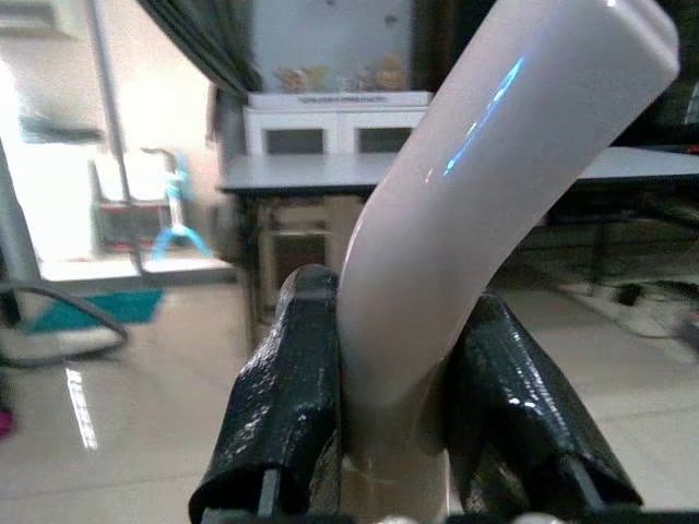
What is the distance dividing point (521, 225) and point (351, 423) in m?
0.04

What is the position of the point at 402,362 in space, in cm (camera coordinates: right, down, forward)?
(0.8, 1.6, 6.6)

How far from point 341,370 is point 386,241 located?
2.2cm

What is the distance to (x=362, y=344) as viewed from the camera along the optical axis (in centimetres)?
6.6

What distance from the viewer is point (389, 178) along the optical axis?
2.58 inches

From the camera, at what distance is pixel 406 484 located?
0.07m

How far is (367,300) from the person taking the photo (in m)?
0.06

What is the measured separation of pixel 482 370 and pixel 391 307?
0.048ft

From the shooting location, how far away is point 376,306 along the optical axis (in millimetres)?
63

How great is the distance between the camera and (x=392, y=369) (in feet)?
0.22

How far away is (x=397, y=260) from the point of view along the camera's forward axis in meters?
0.06

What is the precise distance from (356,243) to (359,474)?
0.04 m

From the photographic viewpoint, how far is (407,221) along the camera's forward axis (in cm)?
6.1

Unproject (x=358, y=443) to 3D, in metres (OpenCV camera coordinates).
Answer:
(0.002, 0.030, 0.071)

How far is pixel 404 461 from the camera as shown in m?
0.07

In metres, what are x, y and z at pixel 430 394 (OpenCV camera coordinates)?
(0.013, 0.022, 0.069)

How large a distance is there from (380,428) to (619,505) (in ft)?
0.12
